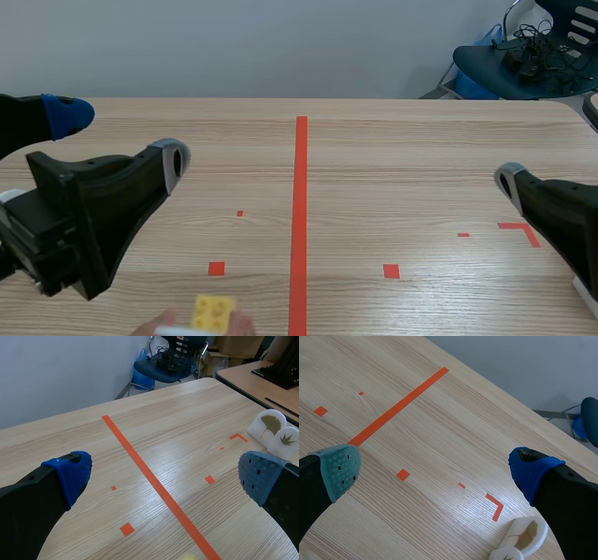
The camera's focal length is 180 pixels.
> Length of the straight line joining the white leaf tiles seen at (268, 425) and the point at (116, 504)?
[A] 13.1 cm
[B] 45.1 cm
[C] 24.3 cm
[D] 7.0 cm
[B] 45.1 cm
> The point at (152, 402) or the white leaf tiles seen at (268, 425), farther from camera?
[A] the white leaf tiles seen at (268, 425)
[B] the point at (152, 402)
[B] the point at (152, 402)
> What's the z-distance of the point at (57, 480) from the camera?
[A] 2.7 cm
[B] 4.8 cm
[C] 8.6 cm
[C] 8.6 cm
